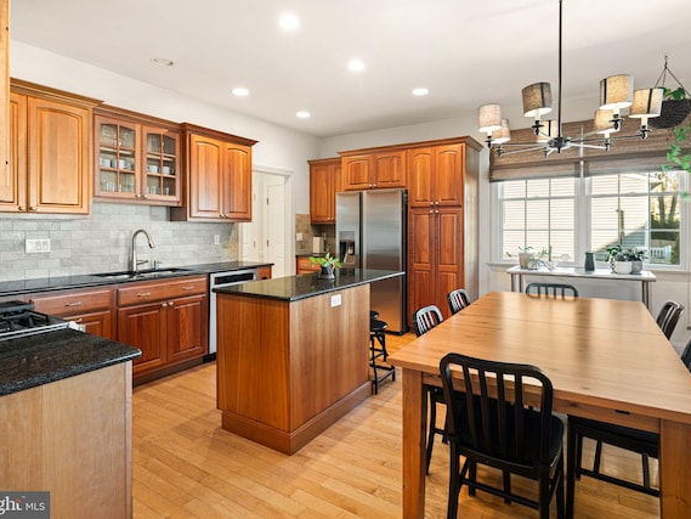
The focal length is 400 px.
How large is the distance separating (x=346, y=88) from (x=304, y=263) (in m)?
2.59

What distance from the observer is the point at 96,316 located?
126 inches

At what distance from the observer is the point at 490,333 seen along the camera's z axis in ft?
7.21

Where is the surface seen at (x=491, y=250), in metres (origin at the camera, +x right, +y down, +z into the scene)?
(1.89, -0.11, 5.20)

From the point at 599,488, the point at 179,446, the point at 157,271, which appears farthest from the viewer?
the point at 157,271

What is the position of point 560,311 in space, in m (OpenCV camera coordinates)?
(1.50, 0.37, 2.79)

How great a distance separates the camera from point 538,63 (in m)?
3.60

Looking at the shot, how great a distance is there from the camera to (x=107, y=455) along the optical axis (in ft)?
4.37

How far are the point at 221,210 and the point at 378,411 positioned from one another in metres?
2.77

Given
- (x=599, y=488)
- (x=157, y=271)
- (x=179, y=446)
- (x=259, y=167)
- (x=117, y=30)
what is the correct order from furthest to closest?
(x=259, y=167) > (x=157, y=271) > (x=117, y=30) > (x=179, y=446) > (x=599, y=488)

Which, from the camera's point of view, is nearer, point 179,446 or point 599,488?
point 599,488

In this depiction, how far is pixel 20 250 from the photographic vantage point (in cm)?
333

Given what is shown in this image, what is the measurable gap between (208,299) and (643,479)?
3.63 meters

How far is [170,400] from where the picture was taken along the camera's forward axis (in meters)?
3.25

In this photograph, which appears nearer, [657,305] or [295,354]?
[295,354]

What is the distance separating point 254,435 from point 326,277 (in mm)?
1206

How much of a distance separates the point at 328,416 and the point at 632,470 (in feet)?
5.97

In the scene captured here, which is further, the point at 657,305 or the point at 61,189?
the point at 657,305

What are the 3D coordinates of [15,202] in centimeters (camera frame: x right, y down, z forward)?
(-238, -41, 298)

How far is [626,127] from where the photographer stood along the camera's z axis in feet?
14.0

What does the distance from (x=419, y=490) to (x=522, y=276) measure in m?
3.70

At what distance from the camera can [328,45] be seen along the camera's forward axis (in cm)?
329

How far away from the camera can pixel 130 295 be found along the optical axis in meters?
3.41
